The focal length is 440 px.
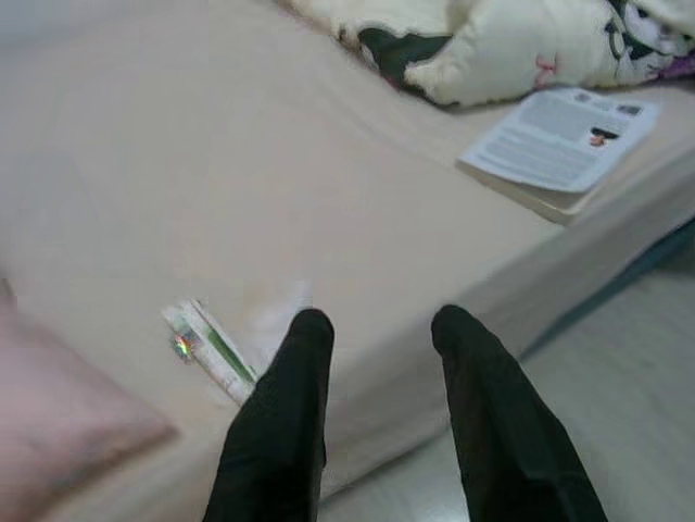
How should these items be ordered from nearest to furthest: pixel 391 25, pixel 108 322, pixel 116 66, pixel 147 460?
pixel 147 460, pixel 108 322, pixel 391 25, pixel 116 66

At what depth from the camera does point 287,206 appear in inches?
20.98

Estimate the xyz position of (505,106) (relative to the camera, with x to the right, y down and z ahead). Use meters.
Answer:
(0.208, -0.204, 0.591)

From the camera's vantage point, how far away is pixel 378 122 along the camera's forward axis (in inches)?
23.85

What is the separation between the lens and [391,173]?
0.546 metres

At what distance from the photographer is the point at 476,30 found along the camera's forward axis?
0.516m

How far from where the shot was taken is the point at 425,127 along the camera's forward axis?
58.7cm

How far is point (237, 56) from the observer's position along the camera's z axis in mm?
779

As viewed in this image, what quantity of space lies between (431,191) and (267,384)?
0.471 m

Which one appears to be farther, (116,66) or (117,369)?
(116,66)

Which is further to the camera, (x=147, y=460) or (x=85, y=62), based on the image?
(x=85, y=62)

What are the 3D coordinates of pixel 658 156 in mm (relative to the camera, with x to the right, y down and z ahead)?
(365, -121, 519)

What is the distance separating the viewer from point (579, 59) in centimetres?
54.5

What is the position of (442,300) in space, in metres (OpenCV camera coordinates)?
(0.092, 0.042, 0.441)

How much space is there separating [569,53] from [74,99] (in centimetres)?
79.1

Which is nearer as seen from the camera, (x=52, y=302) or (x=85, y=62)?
(x=52, y=302)

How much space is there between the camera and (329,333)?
0.100 metres

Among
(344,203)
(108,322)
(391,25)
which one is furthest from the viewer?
(391,25)

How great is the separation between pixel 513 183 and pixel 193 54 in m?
0.626

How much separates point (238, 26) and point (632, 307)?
95.7 cm

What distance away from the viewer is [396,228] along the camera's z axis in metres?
0.495

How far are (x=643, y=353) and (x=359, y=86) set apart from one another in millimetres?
727

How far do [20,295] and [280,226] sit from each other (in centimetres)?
29.7
